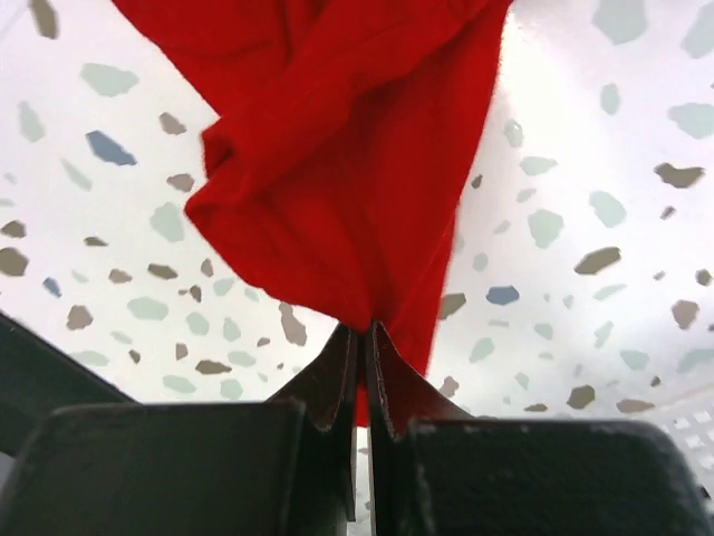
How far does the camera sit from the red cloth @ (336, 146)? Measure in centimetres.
16.7

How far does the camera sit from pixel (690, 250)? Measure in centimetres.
19.8

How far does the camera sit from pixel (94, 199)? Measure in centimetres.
19.1

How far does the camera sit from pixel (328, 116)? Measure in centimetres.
15.8

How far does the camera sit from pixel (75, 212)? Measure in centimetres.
19.5

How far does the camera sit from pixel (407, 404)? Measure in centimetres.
7.8

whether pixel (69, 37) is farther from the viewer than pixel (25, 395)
No.

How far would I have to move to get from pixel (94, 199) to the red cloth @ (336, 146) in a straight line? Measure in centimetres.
11.2

